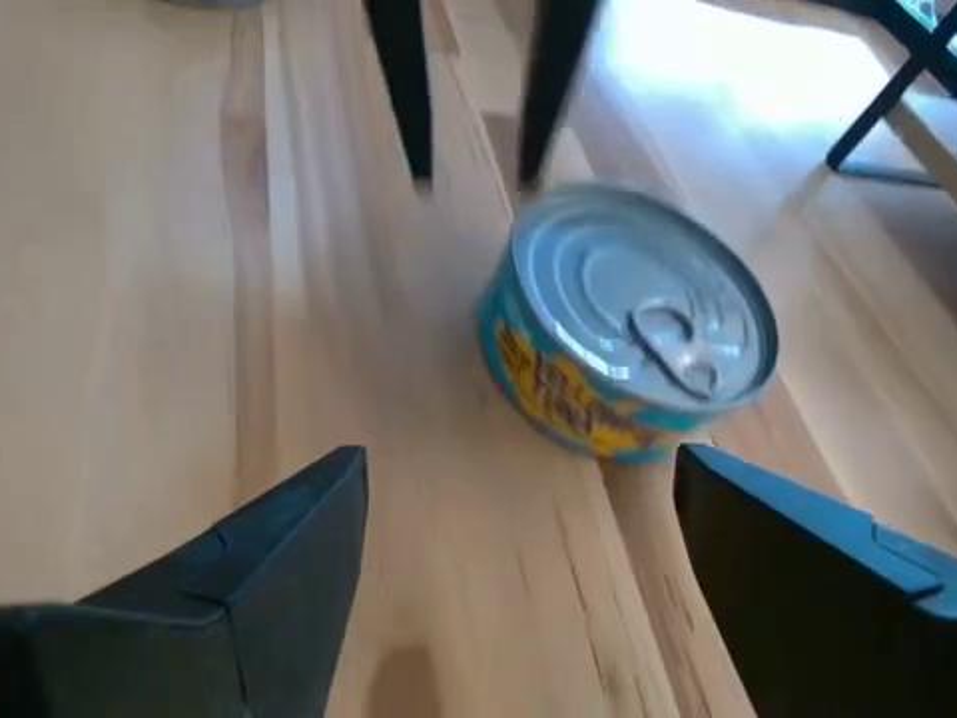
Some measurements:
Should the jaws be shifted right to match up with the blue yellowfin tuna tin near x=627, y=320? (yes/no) yes
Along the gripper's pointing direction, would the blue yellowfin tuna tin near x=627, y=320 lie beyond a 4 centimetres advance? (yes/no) yes
